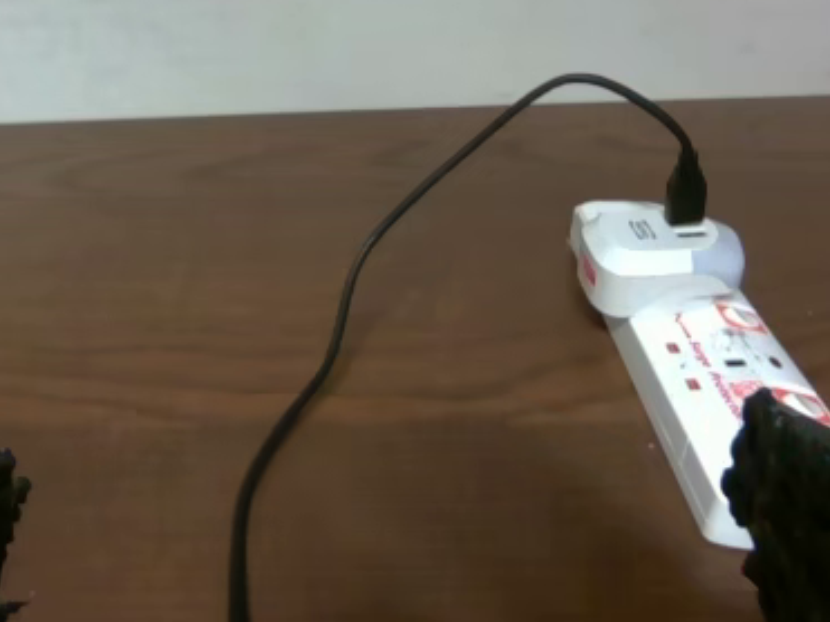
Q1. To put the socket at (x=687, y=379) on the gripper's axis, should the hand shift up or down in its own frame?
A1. Go down.

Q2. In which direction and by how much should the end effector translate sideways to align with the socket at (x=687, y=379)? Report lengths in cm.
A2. Looks like 14.2 centimeters to the right.

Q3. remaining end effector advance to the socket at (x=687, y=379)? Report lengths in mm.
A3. The socket at (x=687, y=379) is 176 millimeters ahead.

